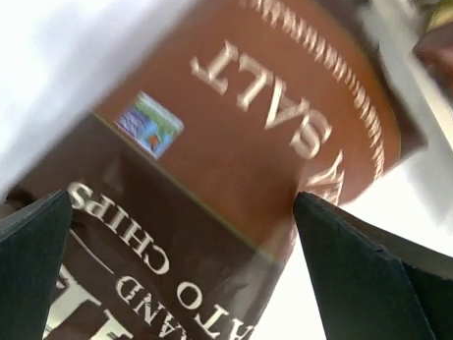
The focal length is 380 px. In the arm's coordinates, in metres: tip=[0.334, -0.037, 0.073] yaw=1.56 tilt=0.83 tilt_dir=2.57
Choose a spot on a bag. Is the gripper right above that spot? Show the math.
Bag: pixel (263, 101)
Going straight down, the gripper lands at: (185, 204)
Error right in the picture ≈ 0.030 m
Error up in the picture ≈ 0.039 m
Picture right, in the arm's axes = (cos(yaw), sin(yaw)) = (cos(1.56), sin(1.56)) = (0.011, 1.000)
Picture up, in the arm's axes = (-sin(yaw), cos(yaw)) = (-1.000, 0.011)
Move = error right × picture right + error up × picture up = 0.030 × (0.011, 1.000) + 0.039 × (-1.000, 0.011) = (-0.039, 0.030) m
Goal = tip + move = (0.334, -0.037) + (-0.039, 0.030) = (0.295, -0.007) m
Distance to move = √((-0.039)² + 0.030²) = 0.049 m
Lined up (within 0.02 m)? 0.049 ≥ 0.02, so no
